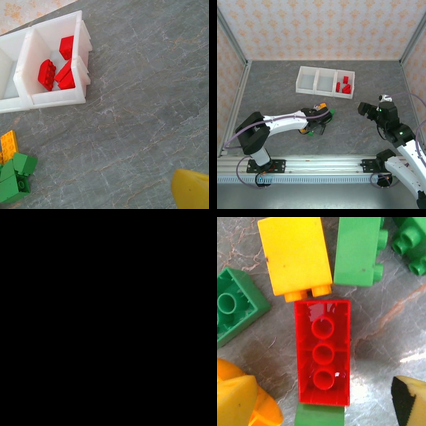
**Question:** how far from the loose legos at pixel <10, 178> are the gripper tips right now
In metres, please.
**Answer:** 0.259

